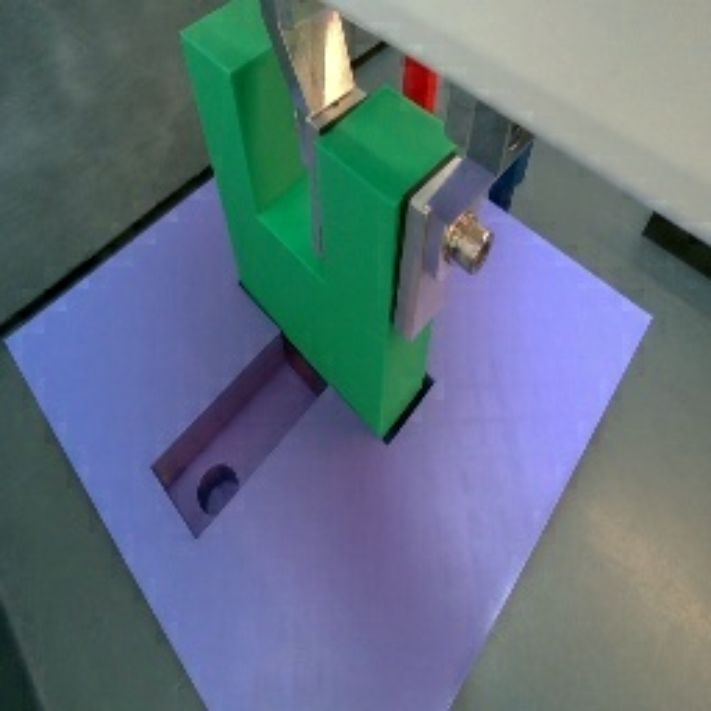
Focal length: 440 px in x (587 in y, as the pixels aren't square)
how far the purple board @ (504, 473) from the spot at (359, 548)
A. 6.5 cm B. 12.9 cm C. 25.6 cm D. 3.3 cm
A
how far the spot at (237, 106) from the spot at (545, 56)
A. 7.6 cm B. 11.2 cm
B
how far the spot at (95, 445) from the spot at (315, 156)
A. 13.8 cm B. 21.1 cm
A
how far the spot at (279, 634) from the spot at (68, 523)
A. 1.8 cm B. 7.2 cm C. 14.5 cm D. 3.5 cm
C
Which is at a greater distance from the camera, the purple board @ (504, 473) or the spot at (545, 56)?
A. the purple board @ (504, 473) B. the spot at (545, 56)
A
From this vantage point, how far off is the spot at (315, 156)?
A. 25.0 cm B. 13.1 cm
B
